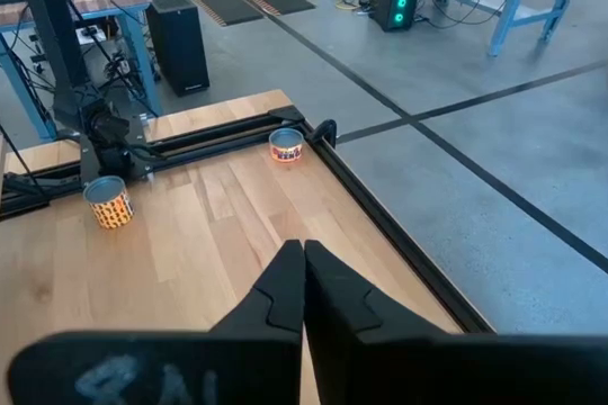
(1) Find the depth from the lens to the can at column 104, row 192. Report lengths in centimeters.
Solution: approx. 58 cm
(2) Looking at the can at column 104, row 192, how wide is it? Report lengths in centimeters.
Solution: approx. 6 cm
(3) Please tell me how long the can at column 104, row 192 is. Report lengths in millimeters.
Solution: approx. 87 mm
